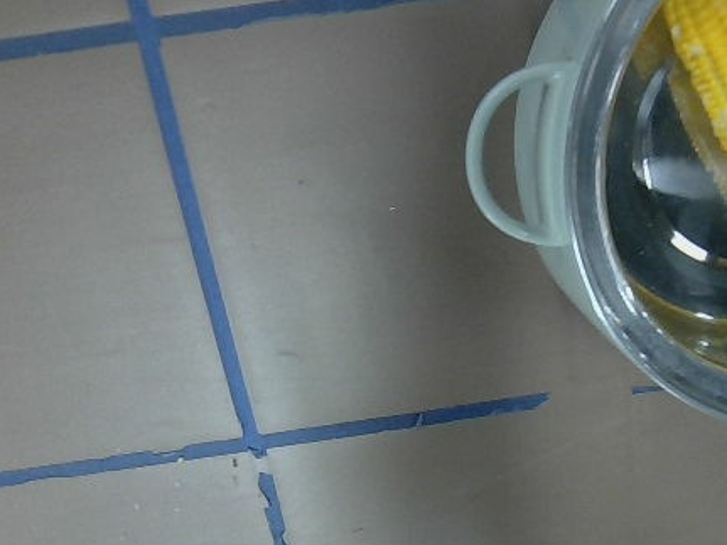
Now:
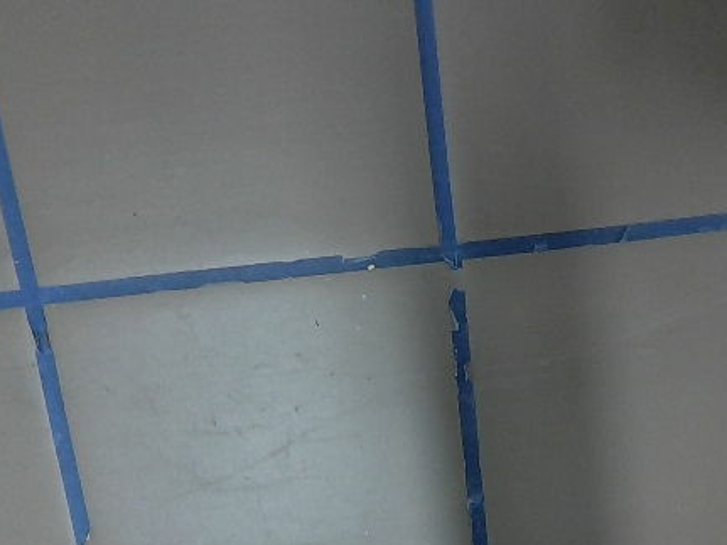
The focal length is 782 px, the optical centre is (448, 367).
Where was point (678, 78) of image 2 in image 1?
[458, 281]
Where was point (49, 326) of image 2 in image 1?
out of view
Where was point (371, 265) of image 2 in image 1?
[180, 458]
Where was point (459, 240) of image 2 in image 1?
[261, 433]
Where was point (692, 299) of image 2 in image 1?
[490, 471]
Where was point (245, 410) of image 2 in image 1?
out of view
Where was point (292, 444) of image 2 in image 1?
out of view
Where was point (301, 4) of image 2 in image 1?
[76, 237]
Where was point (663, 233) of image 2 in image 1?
[457, 417]
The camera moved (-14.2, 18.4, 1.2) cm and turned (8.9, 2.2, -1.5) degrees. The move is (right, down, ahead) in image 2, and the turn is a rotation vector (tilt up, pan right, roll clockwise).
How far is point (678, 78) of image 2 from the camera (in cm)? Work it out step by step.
Same point in image 1: (458, 281)
Lens distortion: small
Without the rotation = (458, 281) rotated by (-8.9, -2.2, 1.5) degrees = (429, 403)
Disparity in y = 403 - 78 = 325 px
Pixels from centre = 403 - 367 = 36 px
Depth = (focal length * move down - pixels from centre * move ahead) / disparity = (782 * 18.4 - 36 * 1.2) / 325 = (14388.8 - 43.2) / 325 = 14345.6 / 325 = 44.1 cm
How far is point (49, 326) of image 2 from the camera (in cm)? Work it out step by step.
Same point in image 1: out of view, so can't triangulate
Depth by eye ~ 44.6 cm
